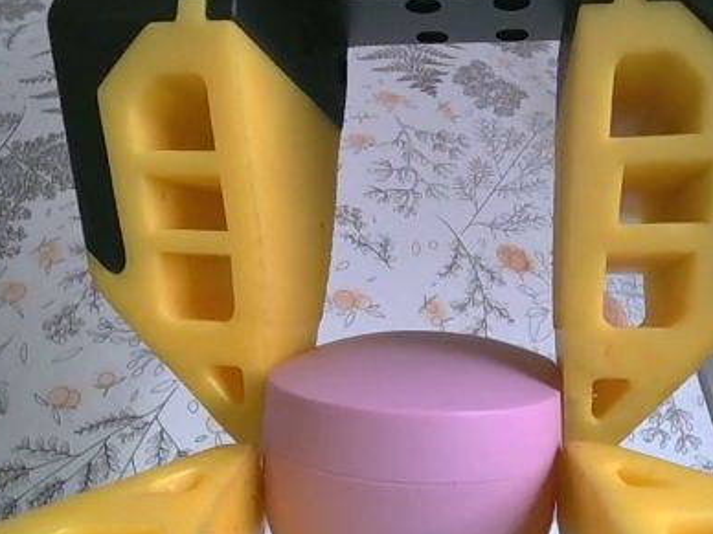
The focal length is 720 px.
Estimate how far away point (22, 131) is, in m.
0.43
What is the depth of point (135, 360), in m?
0.33
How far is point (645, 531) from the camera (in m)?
0.07
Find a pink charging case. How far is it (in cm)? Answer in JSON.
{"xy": [410, 478], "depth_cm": 7.8}
